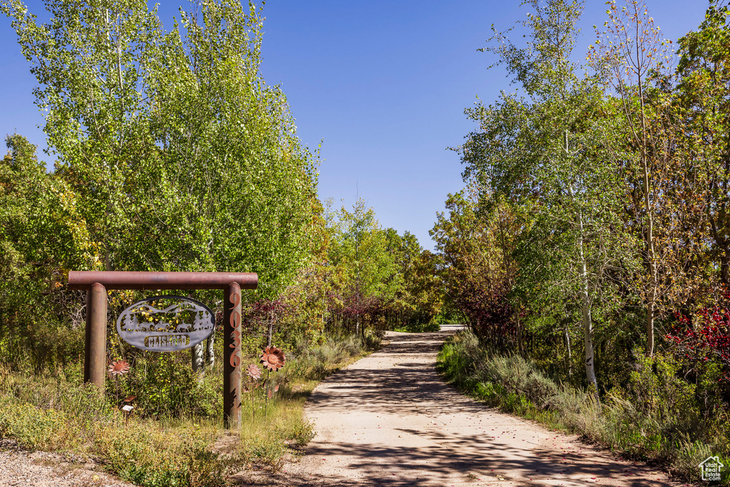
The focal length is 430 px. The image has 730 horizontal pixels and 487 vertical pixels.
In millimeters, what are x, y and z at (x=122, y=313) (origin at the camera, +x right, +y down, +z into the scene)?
(-3885, 1121, 6910)

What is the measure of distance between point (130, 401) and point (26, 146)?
70.8 ft

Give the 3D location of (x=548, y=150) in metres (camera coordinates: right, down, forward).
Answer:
(4.85, -2.45, 11.38)

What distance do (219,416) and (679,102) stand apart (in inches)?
507

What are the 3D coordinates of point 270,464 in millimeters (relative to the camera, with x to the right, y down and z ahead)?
(-1267, 2964, 5773)

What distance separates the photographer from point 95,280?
693cm

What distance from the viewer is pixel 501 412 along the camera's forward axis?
9578 millimetres

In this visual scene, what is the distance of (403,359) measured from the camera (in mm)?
19672

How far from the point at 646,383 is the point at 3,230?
50.7ft

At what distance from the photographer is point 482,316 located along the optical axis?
49.2ft

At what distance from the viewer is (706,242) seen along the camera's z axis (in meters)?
10.3

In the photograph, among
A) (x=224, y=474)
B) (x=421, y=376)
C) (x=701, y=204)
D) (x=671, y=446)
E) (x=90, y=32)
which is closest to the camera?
(x=224, y=474)

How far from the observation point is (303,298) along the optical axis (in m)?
12.5

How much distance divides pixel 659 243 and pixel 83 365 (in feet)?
39.4

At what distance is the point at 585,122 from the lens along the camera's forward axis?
11820 mm

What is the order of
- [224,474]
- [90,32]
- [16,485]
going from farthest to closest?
[90,32] > [224,474] > [16,485]

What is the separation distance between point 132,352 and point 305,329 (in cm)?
548

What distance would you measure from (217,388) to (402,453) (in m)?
3.86

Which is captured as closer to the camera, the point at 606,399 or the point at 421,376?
the point at 606,399

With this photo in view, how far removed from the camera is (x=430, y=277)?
92.9 feet

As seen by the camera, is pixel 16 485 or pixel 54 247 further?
pixel 54 247

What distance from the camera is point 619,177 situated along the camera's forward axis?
10.6m
